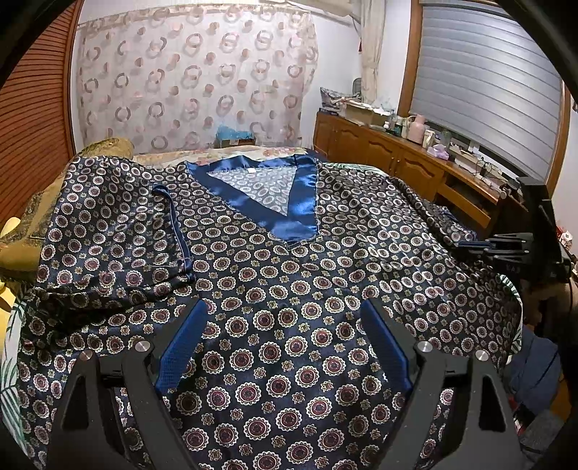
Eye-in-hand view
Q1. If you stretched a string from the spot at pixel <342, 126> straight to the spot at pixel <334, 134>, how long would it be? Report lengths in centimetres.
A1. 13.9 cm.

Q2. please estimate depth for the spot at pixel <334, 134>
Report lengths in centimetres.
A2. 188.6 cm.

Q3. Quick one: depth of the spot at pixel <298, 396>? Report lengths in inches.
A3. 4.7 in.

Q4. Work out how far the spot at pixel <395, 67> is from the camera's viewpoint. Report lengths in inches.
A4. 55.1 in.

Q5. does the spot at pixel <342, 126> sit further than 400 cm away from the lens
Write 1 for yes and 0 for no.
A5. 0

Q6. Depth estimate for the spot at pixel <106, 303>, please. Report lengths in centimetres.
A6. 13.3 cm.

